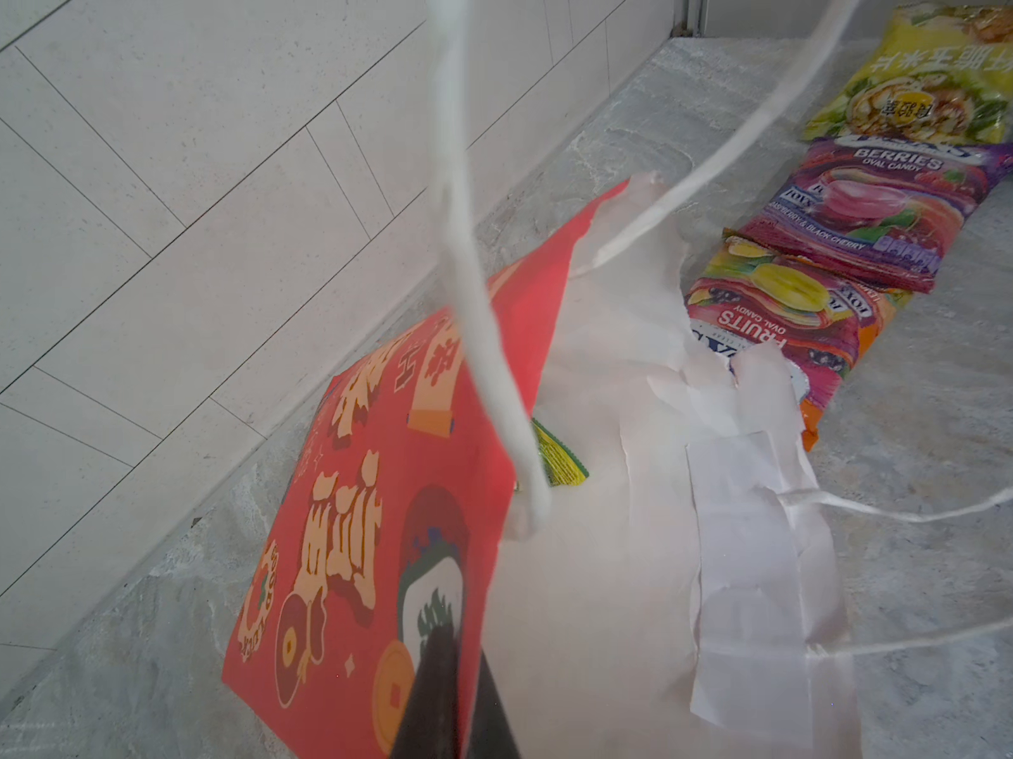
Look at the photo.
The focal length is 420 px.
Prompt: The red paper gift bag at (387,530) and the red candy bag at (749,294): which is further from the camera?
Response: red candy bag

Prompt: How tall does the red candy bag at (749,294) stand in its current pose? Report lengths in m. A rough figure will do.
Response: 0.04

